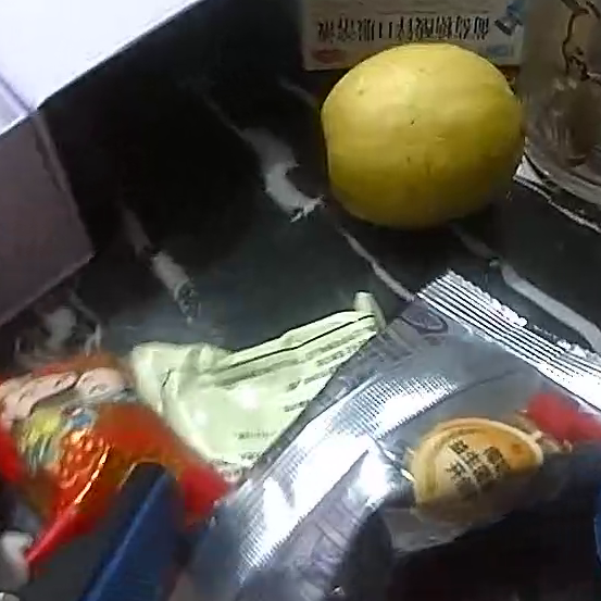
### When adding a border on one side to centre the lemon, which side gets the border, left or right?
Right

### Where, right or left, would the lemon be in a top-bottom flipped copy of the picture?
Right

